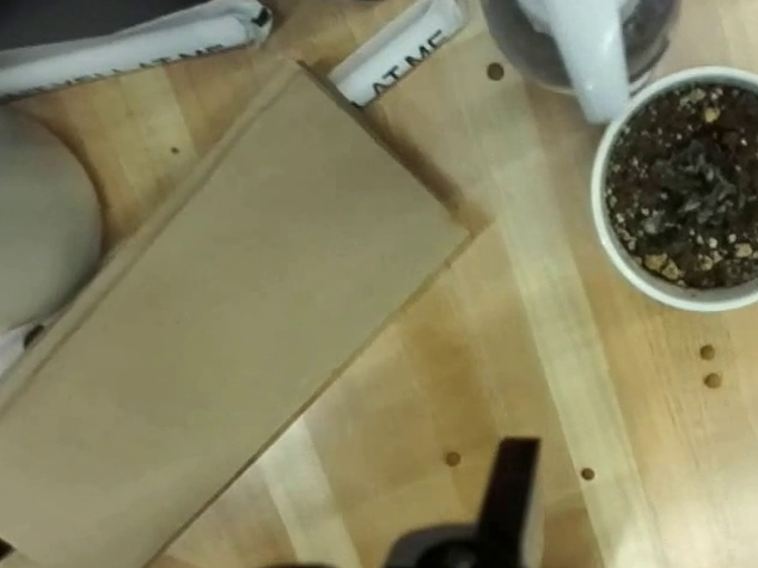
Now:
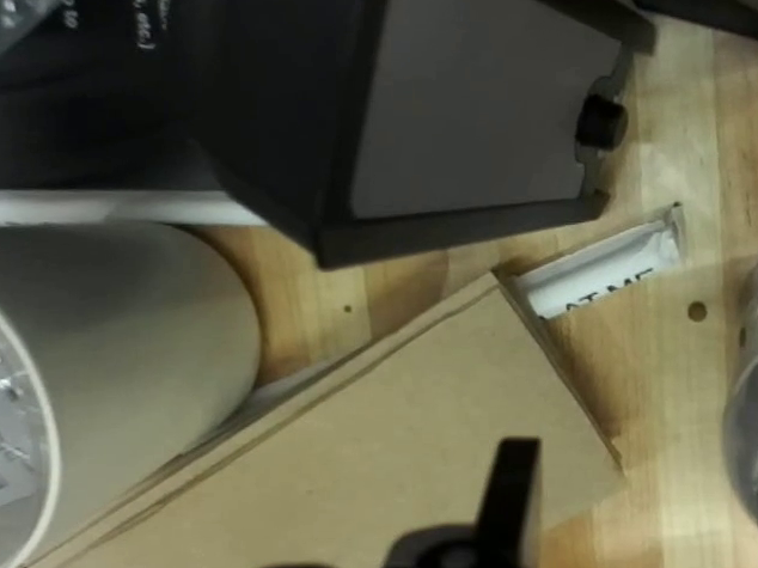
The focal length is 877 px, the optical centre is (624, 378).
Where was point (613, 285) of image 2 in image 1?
[410, 55]
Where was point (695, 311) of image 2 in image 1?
[493, 72]
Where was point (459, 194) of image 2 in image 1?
out of view
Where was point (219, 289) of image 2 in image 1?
[36, 142]
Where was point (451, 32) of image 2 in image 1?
out of view
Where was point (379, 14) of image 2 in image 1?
out of view
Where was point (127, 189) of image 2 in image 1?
out of view
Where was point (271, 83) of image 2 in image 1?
out of view
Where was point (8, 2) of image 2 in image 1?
out of view
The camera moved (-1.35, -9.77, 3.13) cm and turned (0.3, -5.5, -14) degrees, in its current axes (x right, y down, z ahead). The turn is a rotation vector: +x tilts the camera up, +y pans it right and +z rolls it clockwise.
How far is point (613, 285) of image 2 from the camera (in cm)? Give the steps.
In image 1: (410, 55)
Lens distortion: small
Without the rotation = (410, 55) rotated by (-0.3, 5.5, 14) degrees = (579, 33)
Shift in y = 33 − 285 = -252 px
Pixels from centre = 33 − 378 = -345 px
Depth = (focal length × move down − pixels from centre × move ahead) / shift = (877 × (-9.77) − (-345) × 3.13) / (-252) = (-8568.29 − (-1079.85)) / (-252) = -7488.44 / (-252) = 29.7 cm
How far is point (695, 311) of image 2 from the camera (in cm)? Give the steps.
In image 1: (493, 72)
Lens distortion: small
Without the rotation = (493, 72) rotated by (-0.3, 5.5, 14) degrees = (654, 67)
Shift in y = 67 − 311 = -244 px
Pixels from centre = 67 − 378 = -311 px
Depth = (focal length × move down − pixels from centre × move ahead) / shift = (877 × (-9.77) − (-311) × 3.13) / (-244) = (-8568.29 − (-973.43)) / (-244) = -7594.86 / (-244) = 31.1 cm
